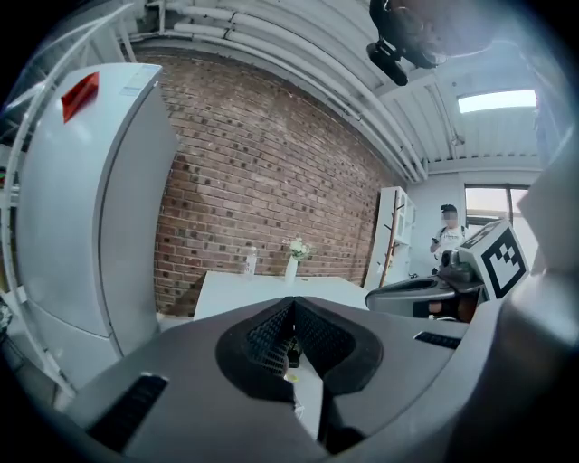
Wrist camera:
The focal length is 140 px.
I need to know: is the surface at (x=317, y=118) nearer the camera than the surface at (x=383, y=193) is? Answer yes or no. Yes
As seen in the photo, which lies farther from the camera: the surface at (x=365, y=183) or the surface at (x=412, y=186)? The surface at (x=412, y=186)
Camera-wise, the surface at (x=251, y=111) or the surface at (x=347, y=228), which is closer? The surface at (x=251, y=111)
What's the depth to the surface at (x=370, y=114)? A rough figure will do. Around 109 cm
From the surface at (x=365, y=183), how far is the surface at (x=370, y=114)? A rough figure will do. Around 80 cm
